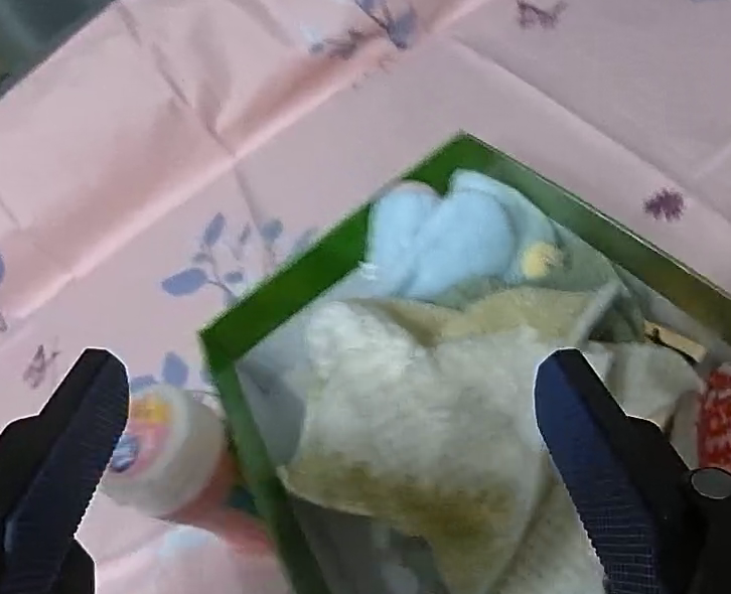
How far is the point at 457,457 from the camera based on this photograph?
21.9 cm

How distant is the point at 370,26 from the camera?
1.917 ft

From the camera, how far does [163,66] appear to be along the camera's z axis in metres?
0.589

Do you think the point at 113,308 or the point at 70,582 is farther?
the point at 113,308

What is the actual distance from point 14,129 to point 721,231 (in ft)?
2.216

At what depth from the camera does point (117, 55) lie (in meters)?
0.584

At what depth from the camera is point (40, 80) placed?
599mm

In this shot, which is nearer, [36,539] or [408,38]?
[36,539]

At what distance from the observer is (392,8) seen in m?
0.577

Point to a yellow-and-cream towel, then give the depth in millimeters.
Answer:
(420, 428), 218 millimeters

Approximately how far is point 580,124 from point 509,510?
299 mm

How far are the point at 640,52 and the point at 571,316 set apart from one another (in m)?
0.336

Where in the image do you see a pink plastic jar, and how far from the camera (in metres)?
(178, 458), 0.255 metres

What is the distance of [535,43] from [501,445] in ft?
1.325

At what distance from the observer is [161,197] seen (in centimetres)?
64.3

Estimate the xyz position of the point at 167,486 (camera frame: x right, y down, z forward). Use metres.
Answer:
(-0.084, 0.085, 0.254)

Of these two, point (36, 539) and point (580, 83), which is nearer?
point (36, 539)

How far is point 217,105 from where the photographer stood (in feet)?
2.020

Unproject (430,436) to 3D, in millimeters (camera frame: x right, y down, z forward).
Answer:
(23, 50, 219)

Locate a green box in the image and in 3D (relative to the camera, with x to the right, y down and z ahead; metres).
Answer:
(299,569), at (-0.025, 0.111, 0.233)
